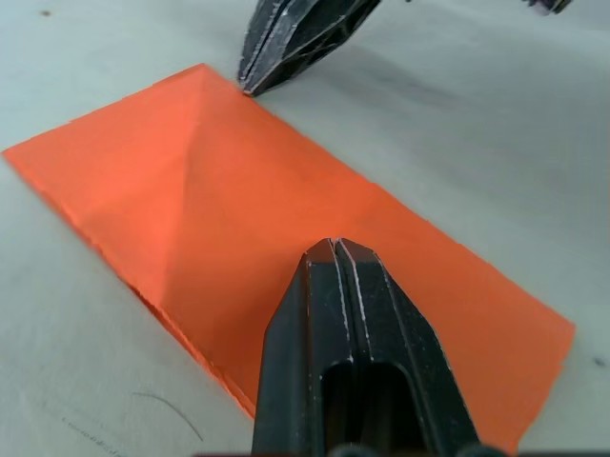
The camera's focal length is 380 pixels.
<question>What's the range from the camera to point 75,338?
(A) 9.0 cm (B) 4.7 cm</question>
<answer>A</answer>
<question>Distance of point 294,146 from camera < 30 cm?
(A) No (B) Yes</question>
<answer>B</answer>
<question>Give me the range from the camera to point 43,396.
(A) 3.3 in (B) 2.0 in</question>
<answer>A</answer>
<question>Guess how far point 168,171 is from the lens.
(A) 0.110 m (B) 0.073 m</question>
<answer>A</answer>
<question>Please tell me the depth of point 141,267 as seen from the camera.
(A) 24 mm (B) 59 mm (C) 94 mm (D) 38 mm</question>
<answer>C</answer>
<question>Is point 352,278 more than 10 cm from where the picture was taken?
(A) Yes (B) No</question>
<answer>B</answer>
